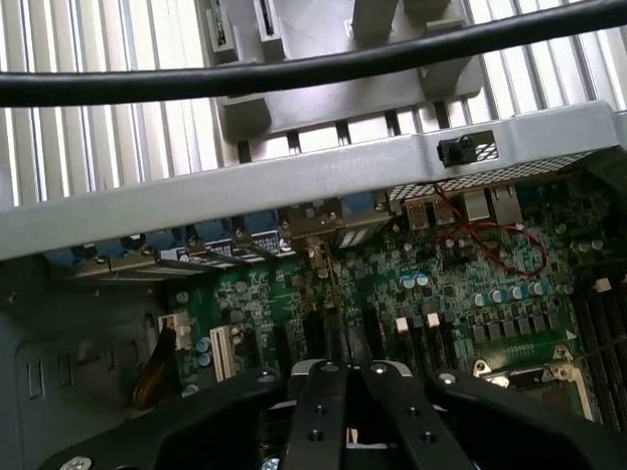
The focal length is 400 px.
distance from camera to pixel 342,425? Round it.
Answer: around 8 centimeters
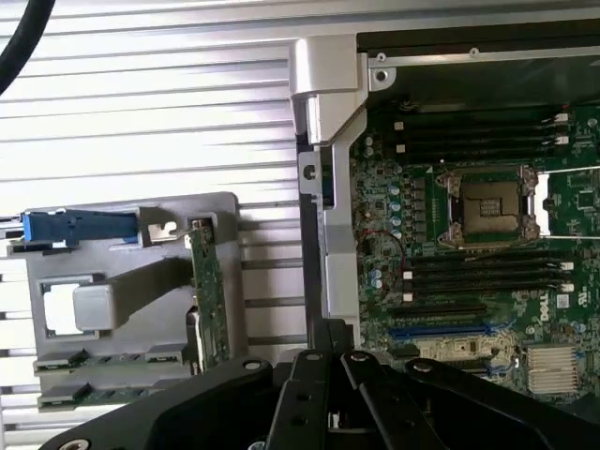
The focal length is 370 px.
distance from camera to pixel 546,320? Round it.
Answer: around 35 centimeters
